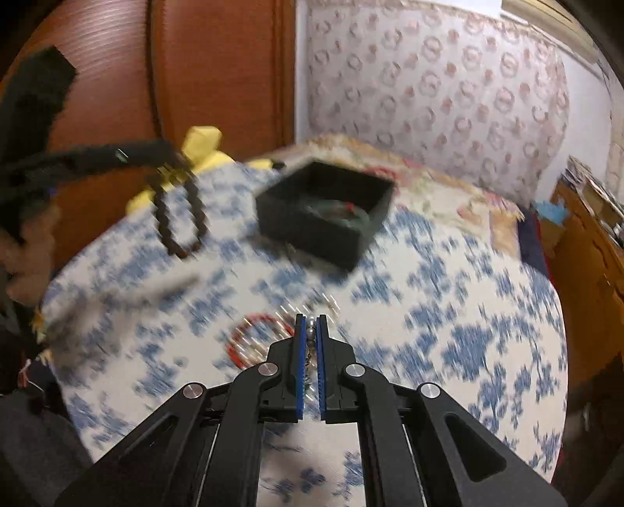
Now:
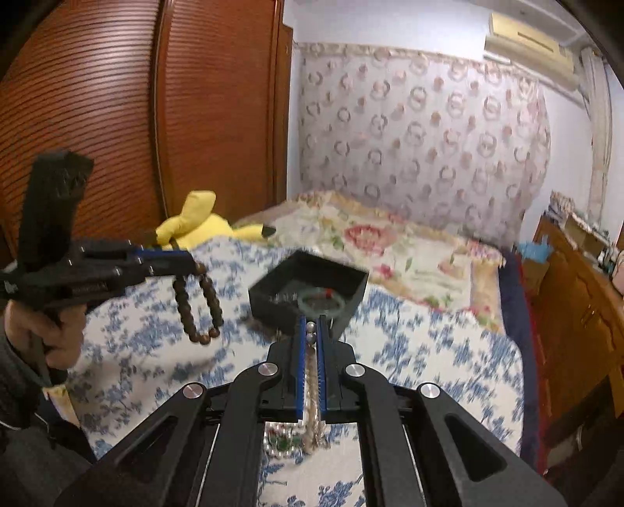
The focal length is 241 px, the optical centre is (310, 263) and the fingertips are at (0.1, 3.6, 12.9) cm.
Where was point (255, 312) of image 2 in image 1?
[263, 229]
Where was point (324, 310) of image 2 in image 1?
[344, 221]
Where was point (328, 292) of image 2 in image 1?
[349, 207]
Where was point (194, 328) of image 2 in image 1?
[169, 234]
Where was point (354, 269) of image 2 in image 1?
[377, 178]
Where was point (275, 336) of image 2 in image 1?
[286, 250]
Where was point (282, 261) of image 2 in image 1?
[295, 172]
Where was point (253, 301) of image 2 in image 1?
[260, 212]
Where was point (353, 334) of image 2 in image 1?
[381, 250]
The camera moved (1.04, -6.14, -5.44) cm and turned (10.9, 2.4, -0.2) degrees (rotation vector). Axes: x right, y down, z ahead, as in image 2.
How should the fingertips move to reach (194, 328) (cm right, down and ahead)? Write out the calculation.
Match in image 1: (169, 234)
Lens distortion: too large to triangulate
Estimated depth ≈ 21.4 cm
Right of the camera ≈ -11.6 cm
Down from the camera ≈ 6.5 cm
Offset = (right, down, depth) - fingertips = (-11.6, 6.5, 21.4) - (0.1, 3.6, 12.9) = (-11.7, 2.9, 8.5) cm
Between the fingers? no
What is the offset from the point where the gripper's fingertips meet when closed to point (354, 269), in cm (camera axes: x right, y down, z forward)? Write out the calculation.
Match in image 1: (377, 178)
Lens distortion: too large to triangulate
Estimated depth ≈ 36.2 cm
Right of the camera = (x - centre x) * depth / focal length = (354 - 310) * 36.2 / 241 = 6.6 cm
Down from the camera = (y - centre y) * depth / focal length = (269 - 263) * 36.2 / 241 = 0.9 cm
Offset = (right, down, depth) - fingertips = (6.6, 0.9, 36.2) - (0.1, 3.6, 12.9) = (6.5, -2.7, 23.3) cm
Between the fingers? no
